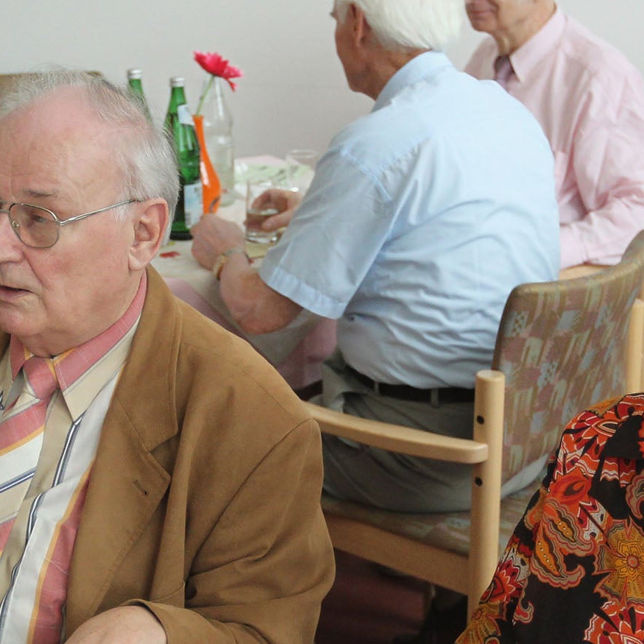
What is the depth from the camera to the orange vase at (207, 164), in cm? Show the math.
Edge pixels: (202, 115), (213, 213)
Real size across the line of sight ≈ 24.5 cm
Apparent size = sqrt((213 - 202)^2 + (213 - 115)^2) = 99 px
Focal length ≈ 1260 px
Distance = focal length * real size / apparent size = 1260 * 24.5 / 99 = 311.8 cm
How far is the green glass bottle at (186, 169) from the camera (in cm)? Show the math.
Edge pixels: (179, 77), (187, 240)
Real size across the line of sight ≈ 39.4 cm
Apparent size = sqrt((187 - 179)^2 + (240 - 77)^2) = 163 px
Distance = focal length * real size / apparent size = 1260 * 39.4 / 163 = 304.6 cm
